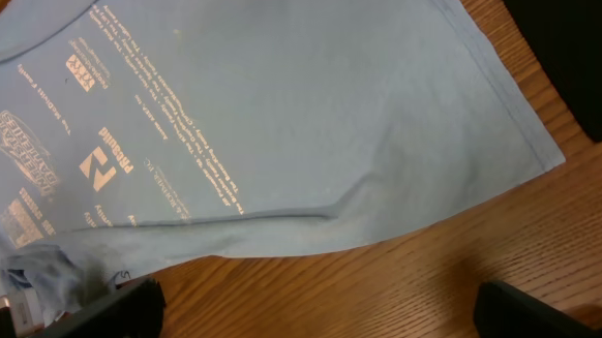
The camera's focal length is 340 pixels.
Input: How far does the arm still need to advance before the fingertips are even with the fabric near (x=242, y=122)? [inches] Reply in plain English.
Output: Along the tool axis, the fabric near (x=242, y=122) sits beyond the tool tip by 9.2 in.
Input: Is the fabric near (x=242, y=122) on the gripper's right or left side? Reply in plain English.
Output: Relative to the end effector, the fabric near (x=242, y=122) falls on the left.
